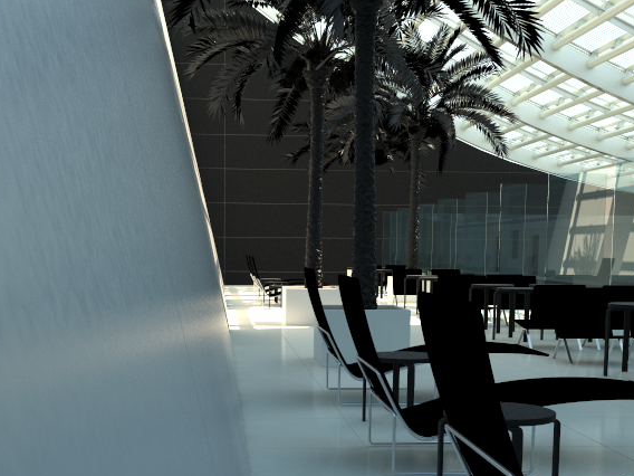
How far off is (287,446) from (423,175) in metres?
27.9

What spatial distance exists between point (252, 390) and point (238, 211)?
27187 millimetres

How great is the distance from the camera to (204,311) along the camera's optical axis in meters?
3.91

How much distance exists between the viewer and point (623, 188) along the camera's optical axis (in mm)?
14169

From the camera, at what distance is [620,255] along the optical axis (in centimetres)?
1415

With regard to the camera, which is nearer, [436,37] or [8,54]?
[8,54]

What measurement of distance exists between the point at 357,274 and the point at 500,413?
335 inches

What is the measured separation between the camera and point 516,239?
19.8 metres

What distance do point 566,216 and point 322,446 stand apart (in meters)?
11.5

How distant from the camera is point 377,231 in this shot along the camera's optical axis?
36462mm

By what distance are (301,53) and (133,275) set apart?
16499mm

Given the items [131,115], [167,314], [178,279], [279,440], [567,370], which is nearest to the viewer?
[167,314]

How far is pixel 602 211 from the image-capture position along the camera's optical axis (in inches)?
626

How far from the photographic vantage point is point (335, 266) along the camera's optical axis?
1429 inches

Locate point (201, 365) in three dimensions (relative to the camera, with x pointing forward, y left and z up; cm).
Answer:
(250, 30, -33)

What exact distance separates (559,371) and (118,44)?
9.38 metres

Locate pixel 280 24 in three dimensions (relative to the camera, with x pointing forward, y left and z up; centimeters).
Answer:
(1316, 48, 275)

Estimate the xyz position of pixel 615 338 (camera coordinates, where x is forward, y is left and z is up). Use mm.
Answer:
(11585, -3538, -1192)

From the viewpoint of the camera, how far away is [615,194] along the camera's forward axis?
1416 cm

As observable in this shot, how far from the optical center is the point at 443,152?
2655cm

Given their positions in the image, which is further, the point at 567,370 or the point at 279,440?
the point at 567,370

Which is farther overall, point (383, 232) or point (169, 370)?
point (383, 232)

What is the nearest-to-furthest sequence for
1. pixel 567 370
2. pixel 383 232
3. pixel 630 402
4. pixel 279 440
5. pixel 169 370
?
pixel 169 370 < pixel 279 440 < pixel 630 402 < pixel 567 370 < pixel 383 232
